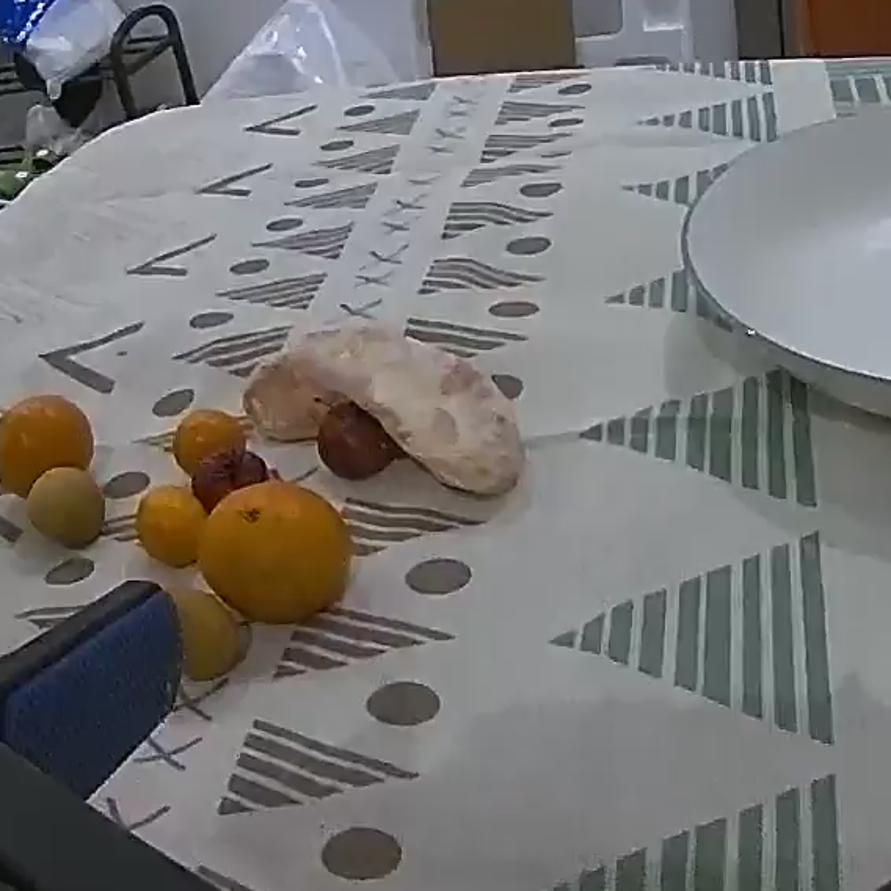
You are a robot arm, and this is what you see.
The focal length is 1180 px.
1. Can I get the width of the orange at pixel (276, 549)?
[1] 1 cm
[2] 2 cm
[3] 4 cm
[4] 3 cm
3
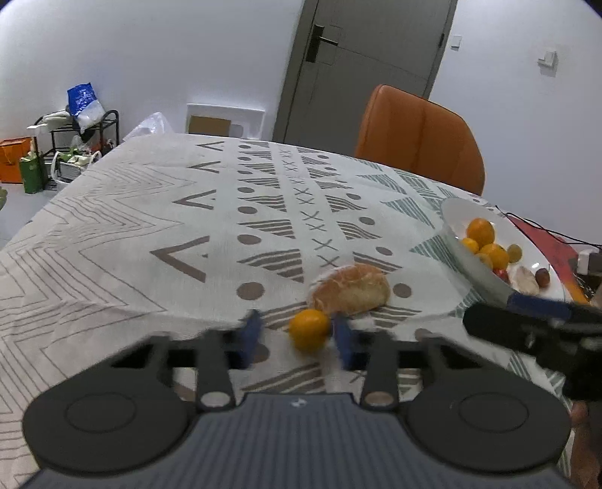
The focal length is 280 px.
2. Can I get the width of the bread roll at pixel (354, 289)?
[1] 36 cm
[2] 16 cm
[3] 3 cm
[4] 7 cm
3
